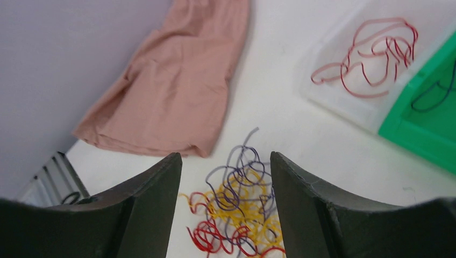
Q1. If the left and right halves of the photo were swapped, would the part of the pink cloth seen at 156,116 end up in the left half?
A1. no

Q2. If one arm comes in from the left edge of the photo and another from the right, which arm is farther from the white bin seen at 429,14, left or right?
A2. left

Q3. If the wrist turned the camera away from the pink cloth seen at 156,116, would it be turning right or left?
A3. right

